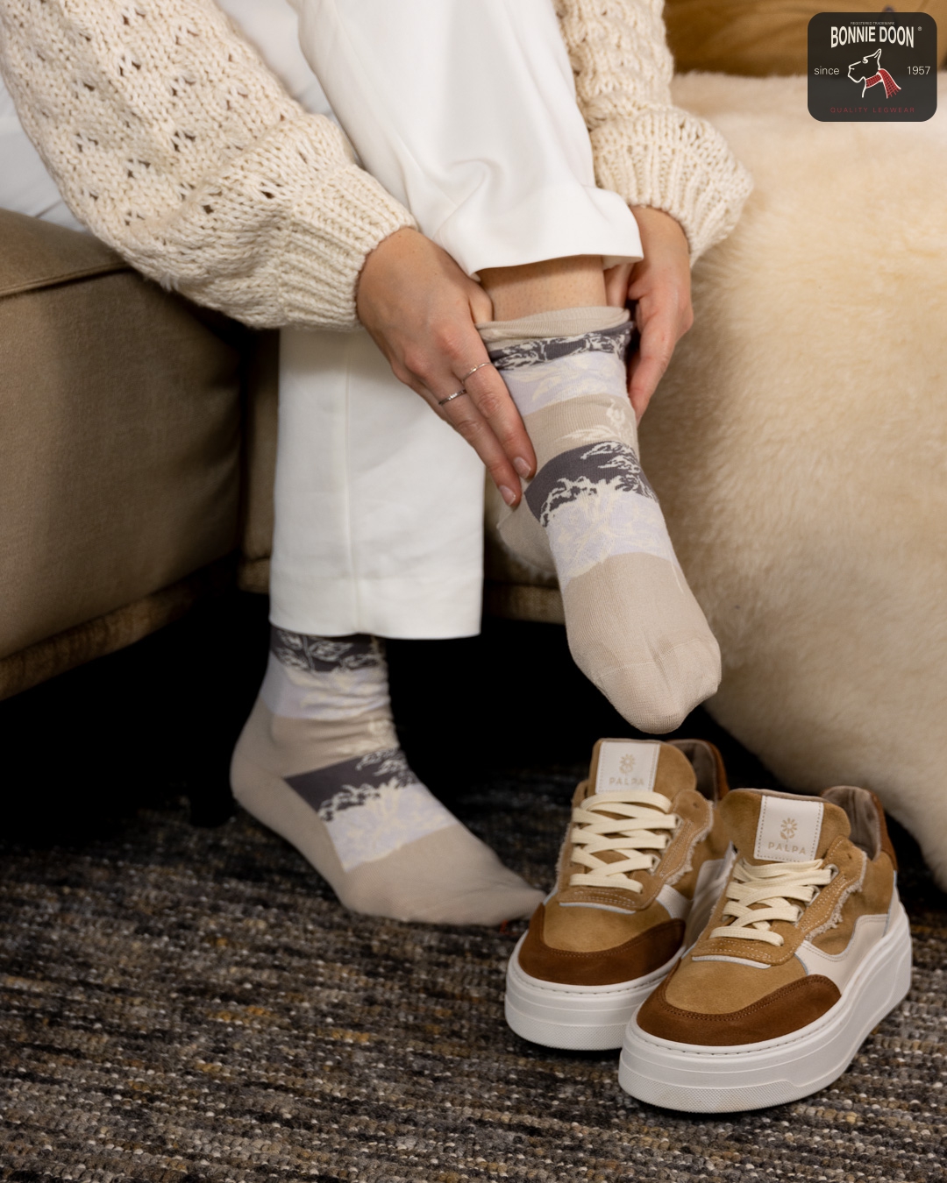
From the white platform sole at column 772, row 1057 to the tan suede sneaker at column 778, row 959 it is 52 mm.
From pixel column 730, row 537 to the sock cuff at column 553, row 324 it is 226 mm.
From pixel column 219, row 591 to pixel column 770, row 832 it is 458 mm.
